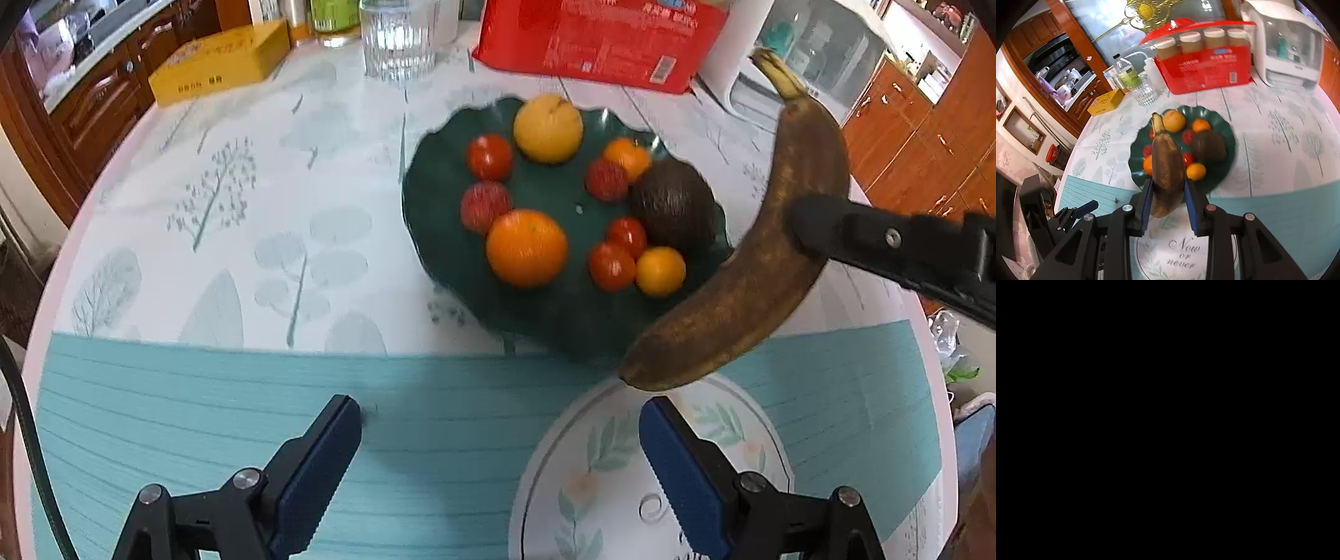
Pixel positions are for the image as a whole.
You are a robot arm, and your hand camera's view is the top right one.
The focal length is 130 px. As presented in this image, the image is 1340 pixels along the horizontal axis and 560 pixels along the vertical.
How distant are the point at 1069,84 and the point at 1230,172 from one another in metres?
1.71

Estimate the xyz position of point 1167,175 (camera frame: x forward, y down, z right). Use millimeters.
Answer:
(113, 23, -1)

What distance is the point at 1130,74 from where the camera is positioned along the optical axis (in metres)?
0.46

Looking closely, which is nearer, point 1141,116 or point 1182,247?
point 1182,247

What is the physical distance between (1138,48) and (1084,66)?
1617 mm

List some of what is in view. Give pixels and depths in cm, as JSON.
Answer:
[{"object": "overripe brown banana", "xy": [1166, 168], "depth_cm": 11.3}]

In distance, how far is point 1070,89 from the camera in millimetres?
1073

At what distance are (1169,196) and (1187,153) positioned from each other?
0.486 feet

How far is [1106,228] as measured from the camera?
6.5 centimetres

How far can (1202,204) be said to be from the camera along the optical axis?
85 mm

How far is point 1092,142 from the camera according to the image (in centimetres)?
45.3

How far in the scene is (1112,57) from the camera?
49.1 cm

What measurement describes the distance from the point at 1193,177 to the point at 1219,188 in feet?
0.18

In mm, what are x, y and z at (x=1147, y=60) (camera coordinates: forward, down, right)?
(396, -316, -77)

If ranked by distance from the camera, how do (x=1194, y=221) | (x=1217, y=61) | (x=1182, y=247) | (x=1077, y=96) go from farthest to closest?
(x=1077, y=96), (x=1217, y=61), (x=1182, y=247), (x=1194, y=221)

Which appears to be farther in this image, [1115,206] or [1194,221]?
[1115,206]

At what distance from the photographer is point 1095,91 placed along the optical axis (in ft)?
4.55

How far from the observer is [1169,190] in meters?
0.11
